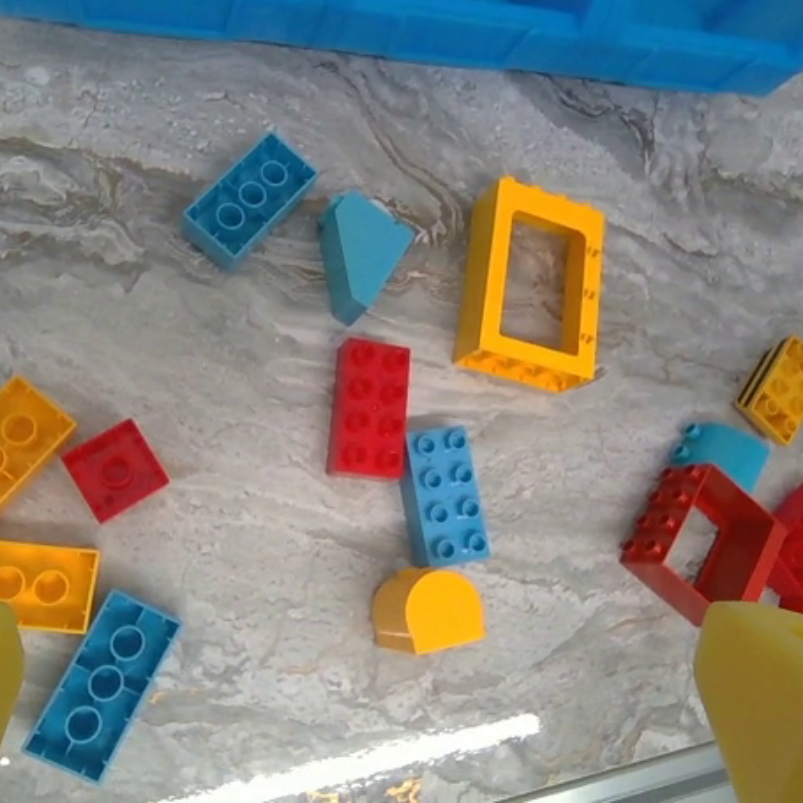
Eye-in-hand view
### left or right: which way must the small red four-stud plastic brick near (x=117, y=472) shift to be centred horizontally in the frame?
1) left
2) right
2

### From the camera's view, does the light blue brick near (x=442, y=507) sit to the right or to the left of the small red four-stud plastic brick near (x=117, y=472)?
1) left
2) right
2

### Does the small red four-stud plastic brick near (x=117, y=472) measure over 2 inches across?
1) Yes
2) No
2

